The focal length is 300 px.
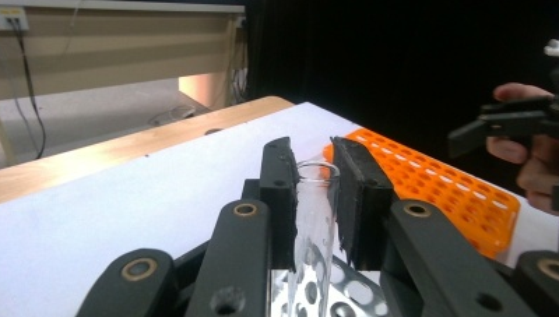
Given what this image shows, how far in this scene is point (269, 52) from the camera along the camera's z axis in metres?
1.465

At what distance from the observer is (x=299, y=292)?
0.098 metres

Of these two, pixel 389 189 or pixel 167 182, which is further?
pixel 167 182

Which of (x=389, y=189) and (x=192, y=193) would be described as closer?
(x=389, y=189)

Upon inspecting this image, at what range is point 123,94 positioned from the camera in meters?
2.136

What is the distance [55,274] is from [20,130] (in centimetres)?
140.0

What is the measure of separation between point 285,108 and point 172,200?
0.408 m

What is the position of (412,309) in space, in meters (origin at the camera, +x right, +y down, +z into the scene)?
(0.030, 0.034, 0.067)

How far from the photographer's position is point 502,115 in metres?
0.277

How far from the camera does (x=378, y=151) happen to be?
45.3 cm

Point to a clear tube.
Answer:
(313, 222)

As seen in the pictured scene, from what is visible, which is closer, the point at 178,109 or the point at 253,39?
the point at 253,39

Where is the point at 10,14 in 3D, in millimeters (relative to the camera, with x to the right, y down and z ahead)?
(-978, -523, 1103)

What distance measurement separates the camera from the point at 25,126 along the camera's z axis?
1309 millimetres

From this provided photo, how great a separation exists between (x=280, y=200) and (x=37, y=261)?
308 mm

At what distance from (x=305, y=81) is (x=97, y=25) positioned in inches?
37.84

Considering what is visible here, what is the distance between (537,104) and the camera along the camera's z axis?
27.1 centimetres

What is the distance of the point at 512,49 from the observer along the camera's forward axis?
86.5 cm
